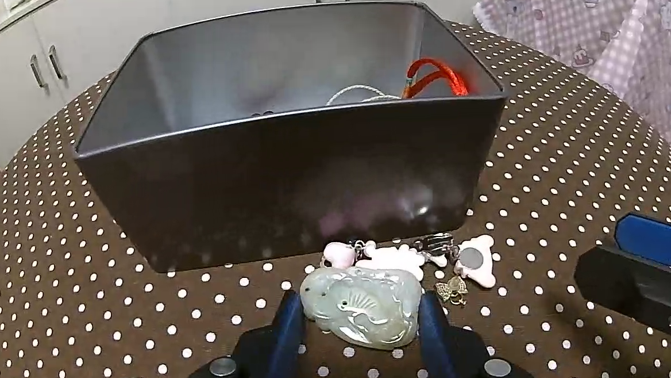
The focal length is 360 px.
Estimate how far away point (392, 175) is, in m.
0.12
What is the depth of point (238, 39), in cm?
15.0
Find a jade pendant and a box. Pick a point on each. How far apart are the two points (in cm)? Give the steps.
Jade pendant: at (359, 312), depth ≈ 11.7 cm
Box: at (279, 180), depth ≈ 10.7 cm
Gap across the image ≈ 5.0 cm
Depth gap = 11.7 − 10.7 = 1.0 cm
Distance = √(gap across the image² + depth gap²) = √(5.0² + 1.0²) = 5.1 cm
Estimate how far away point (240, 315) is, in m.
0.12
